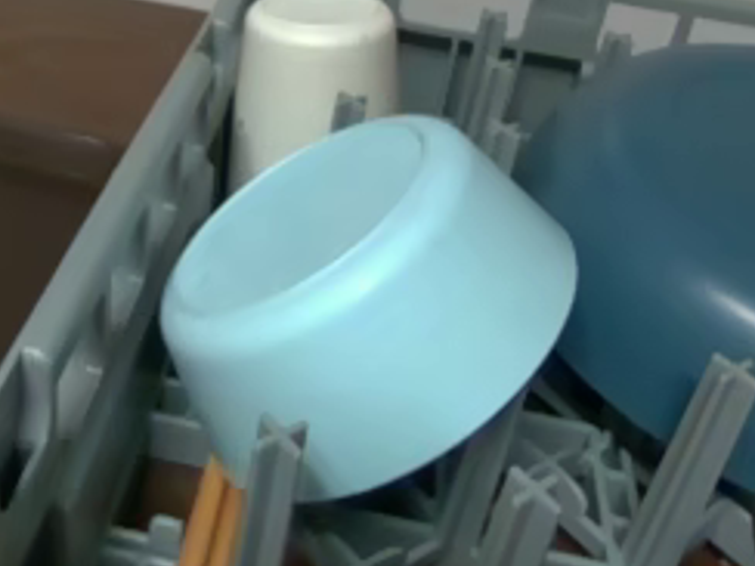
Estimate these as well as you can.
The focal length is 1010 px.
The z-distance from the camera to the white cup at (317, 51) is 35.9 cm.
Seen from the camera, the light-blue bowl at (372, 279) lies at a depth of 23.3 cm.
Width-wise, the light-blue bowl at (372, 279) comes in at 10.2 cm.
